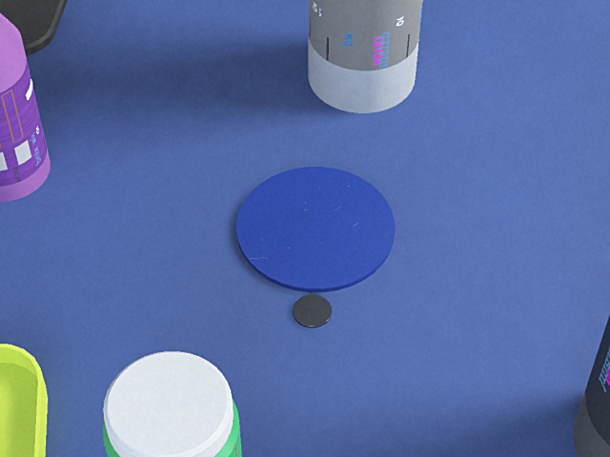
[request] 100 cm: is the coaster at column 315, row 229 farther than that from the camera?
[reply] No
[request] what is distance of the surface at column 345, row 205 to the camera
Answer in a sentence.
[reply] The camera sees the surface at column 345, row 205 at a depth of 80.8 cm.
[request] What's the camera's distance to the surface at column 171, row 363? Answer in a sentence.
[reply] The depth of the surface at column 171, row 363 is 56.2 cm.
